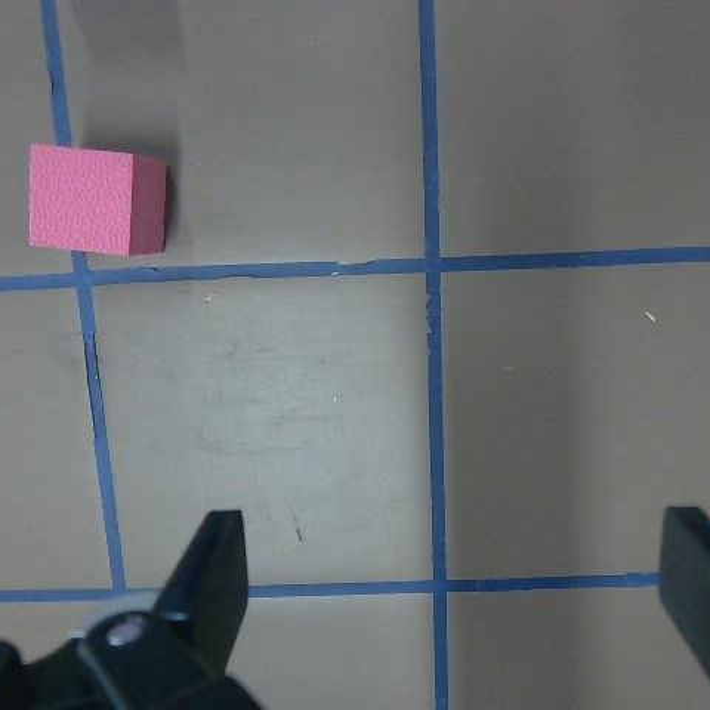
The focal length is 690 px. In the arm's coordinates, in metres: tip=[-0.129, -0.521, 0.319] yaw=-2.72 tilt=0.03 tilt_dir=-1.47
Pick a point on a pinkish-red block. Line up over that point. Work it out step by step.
Pinkish-red block: at (95, 201)
Spot straight below the gripper: (426, 325)
Gap right in the picture ≈ -0.193 m
Gap up in the picture ≈ 0.086 m
Picture right, in the arm's axes = (cos(yaw), sin(yaw)) = (cos(-2.72), sin(-2.72)) = (-0.912, -0.409)
Picture up, in the arm's axes = (-sin(yaw), cos(yaw)) = (0.409, -0.912)
Move = gap right · picture right + gap up · picture up = -0.193 · (-0.912, -0.409) + 0.086 · (0.409, -0.912) = (0.211, 0.001) m
New position = tip + move = (-0.129, -0.521) + (0.211, 0.001) = (0.082, -0.520) m
Distance to move = √(0.211² + 0.001²) = 0.211 m
Already lined up (within 0.02 m)? 0.211 ≥ 0.02, so no
